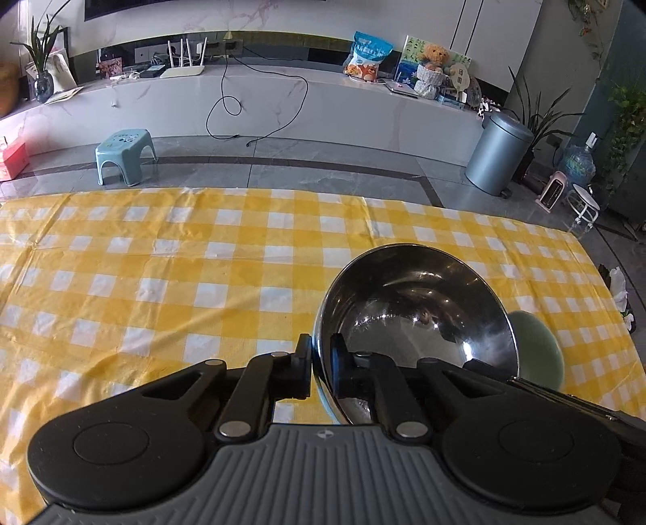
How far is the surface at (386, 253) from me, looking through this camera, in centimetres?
17.1 centimetres.
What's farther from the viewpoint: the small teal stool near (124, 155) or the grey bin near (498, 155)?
The grey bin.
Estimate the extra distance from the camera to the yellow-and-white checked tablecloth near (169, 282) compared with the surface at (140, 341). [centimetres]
4.4 centimetres.
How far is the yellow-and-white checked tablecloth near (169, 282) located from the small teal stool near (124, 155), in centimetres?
92.7 centimetres.
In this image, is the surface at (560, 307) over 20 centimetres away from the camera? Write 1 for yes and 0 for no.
1
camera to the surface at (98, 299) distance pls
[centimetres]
23.8 centimetres.
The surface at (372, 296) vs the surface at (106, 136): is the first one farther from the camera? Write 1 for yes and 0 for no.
0
